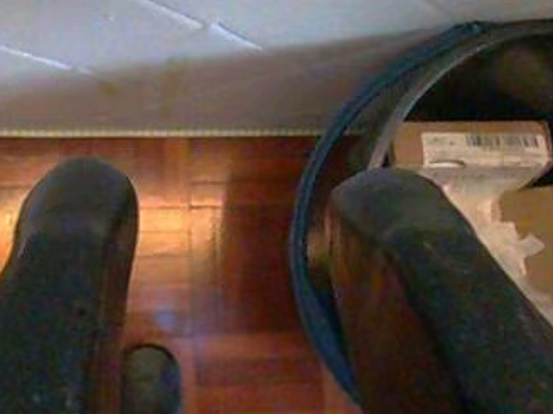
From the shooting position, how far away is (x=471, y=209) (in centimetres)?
51.9

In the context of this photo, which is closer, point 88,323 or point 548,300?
point 88,323

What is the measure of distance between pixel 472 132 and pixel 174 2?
0.881 ft

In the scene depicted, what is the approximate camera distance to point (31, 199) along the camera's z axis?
90 millimetres

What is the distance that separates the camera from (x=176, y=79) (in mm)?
428

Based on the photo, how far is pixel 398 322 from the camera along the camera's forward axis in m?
0.078

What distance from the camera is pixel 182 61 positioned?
390mm

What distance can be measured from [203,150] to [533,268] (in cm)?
29.9

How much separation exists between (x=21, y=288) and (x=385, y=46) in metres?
0.355

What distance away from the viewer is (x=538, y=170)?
0.518 meters

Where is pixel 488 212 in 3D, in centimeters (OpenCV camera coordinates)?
(15.2, 0.4, 52.4)

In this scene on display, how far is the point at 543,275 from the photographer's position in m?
0.525

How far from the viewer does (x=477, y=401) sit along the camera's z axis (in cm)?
6.4

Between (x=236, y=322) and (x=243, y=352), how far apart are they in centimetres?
2.8

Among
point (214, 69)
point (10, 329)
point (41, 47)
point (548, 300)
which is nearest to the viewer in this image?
point (10, 329)

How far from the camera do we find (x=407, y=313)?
7.5 centimetres

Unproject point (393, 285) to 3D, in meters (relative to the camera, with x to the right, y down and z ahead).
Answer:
(0.013, 0.009, 0.079)

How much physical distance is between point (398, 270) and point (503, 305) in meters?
0.011

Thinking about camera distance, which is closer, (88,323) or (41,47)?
(88,323)

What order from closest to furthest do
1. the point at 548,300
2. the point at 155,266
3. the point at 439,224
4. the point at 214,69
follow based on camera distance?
the point at 439,224
the point at 214,69
the point at 548,300
the point at 155,266

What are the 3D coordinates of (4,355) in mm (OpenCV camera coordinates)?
(-24, 13, 58)

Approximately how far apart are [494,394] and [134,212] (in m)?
0.054

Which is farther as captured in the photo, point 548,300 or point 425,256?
point 548,300
